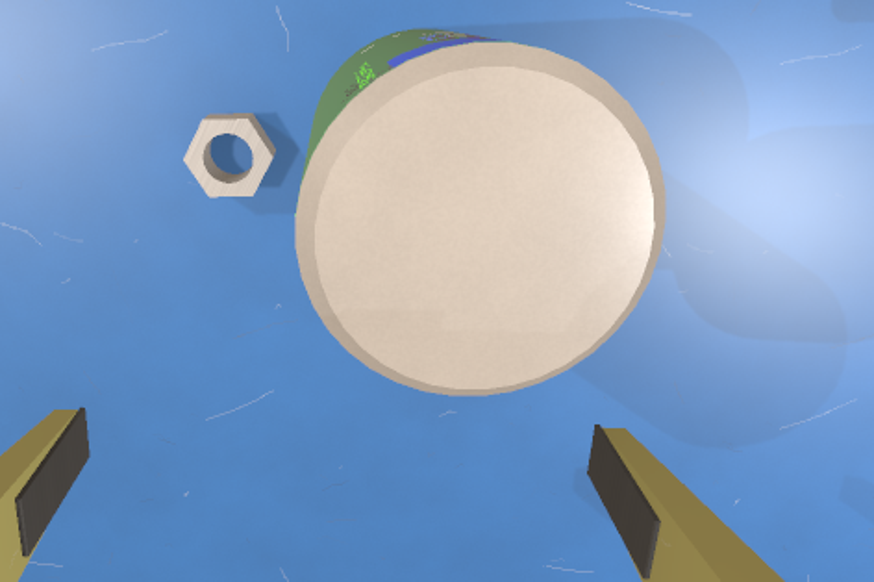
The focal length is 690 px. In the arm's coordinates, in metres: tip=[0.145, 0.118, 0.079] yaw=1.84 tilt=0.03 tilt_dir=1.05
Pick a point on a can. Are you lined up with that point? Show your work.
Can: pixel (474, 212)
Spot straight below the gripper: (336, 227)
Gap right in the picture ≈ 0.025 m
Gap up in the picture ≈ 0.038 m
Picture right, in the arm's axes = (cos(yaw), sin(yaw)) = (cos(1.84), sin(1.84)) = (-0.266, 0.964)
Picture up, in the arm's axes = (-sin(yaw), cos(yaw)) = (-0.964, -0.266)
Move = gap right · picture right + gap up · picture up = 0.025 · (-0.266, 0.964) + 0.038 · (-0.964, -0.266) = (-0.043, 0.014) m
New position = tip + move = (0.145, 0.118) + (-0.043, 0.014) = (0.102, 0.132) m
Distance to move = √((-0.043)² + 0.014²) = 0.045 m
Lined up (within 0.02 m)? 0.045 ≥ 0.02, so no
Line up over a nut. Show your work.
Nut: pixel (223, 178)
Spot straight below the gripper: (336, 227)
Gap right in the picture ≈ -0.039 m
Gap up in the picture ≈ 0.019 m
Picture right, in the arm's axes = (cos(yaw), sin(yaw)) = (cos(1.84), sin(1.84)) = (-0.266, 0.964)
Picture up, in the arm's axes = (-sin(yaw), cos(yaw)) = (-0.964, -0.266)
Move = gap right · picture right + gap up · picture up = -0.039 · (-0.266, 0.964) + 0.019 · (-0.964, -0.266) = (-0.008, -0.043) m
New position = tip + move = (0.145, 0.118) + (-0.008, -0.043) = (0.137, 0.075) m
Distance to move = √((-0.008)² + (-0.043)²) = 0.044 m
Lined up before moving (within 0.02 m)? 0.044 ≥ 0.02, so no
